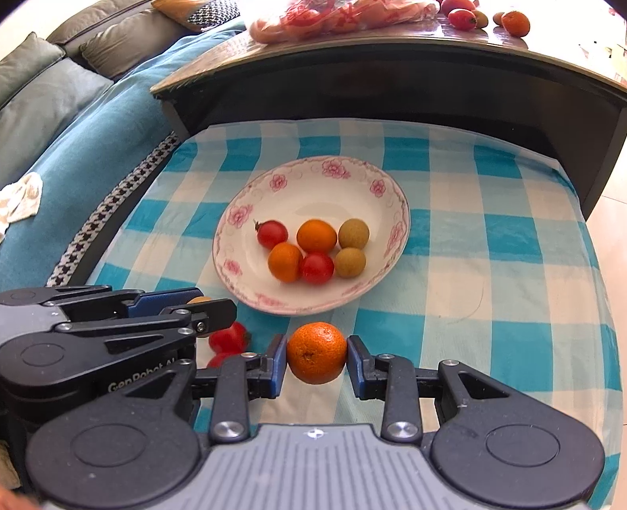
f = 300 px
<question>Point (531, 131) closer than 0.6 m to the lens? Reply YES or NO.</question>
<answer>YES</answer>
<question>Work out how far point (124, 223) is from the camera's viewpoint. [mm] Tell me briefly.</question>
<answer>The distance between the lens and point (124, 223) is 366 mm.</answer>
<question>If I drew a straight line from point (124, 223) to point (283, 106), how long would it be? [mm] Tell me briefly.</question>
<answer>The distance from point (124, 223) to point (283, 106) is 275 mm.</answer>
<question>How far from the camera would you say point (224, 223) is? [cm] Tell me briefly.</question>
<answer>From the lens, point (224, 223) is about 28.5 cm away.</answer>
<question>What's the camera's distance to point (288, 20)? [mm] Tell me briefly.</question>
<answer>Looking through the camera, point (288, 20) is about 243 mm away.</answer>
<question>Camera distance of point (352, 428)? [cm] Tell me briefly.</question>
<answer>In this image, the depth of point (352, 428) is roughly 5.6 cm.</answer>
